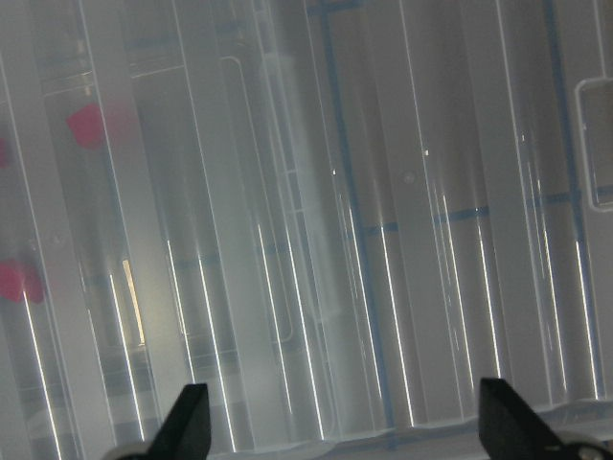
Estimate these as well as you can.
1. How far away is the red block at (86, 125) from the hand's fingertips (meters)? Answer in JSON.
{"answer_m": 0.43}
